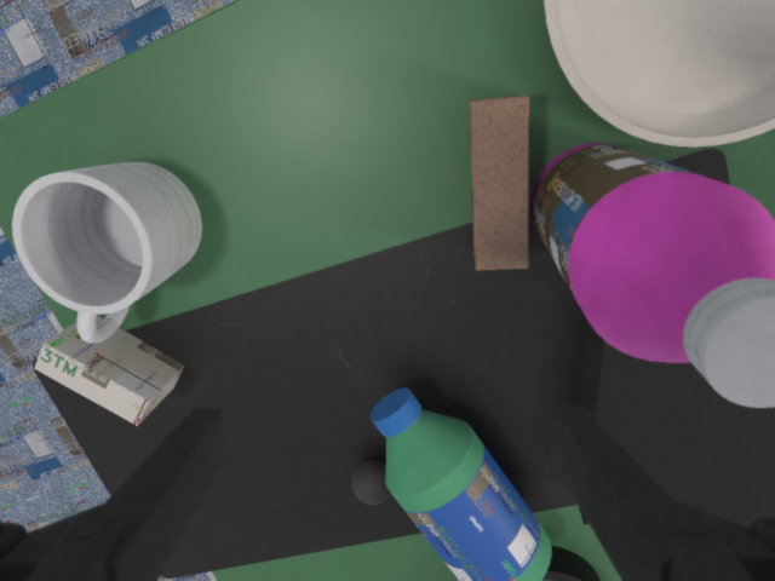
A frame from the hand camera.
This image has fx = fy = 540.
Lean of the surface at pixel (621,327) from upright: 27°
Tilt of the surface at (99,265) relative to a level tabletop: 87°
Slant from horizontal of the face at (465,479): 41°
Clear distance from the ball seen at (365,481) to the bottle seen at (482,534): 1.0 cm
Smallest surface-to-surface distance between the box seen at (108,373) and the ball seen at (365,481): 14.2 cm
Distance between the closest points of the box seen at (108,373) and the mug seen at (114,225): 1.4 cm
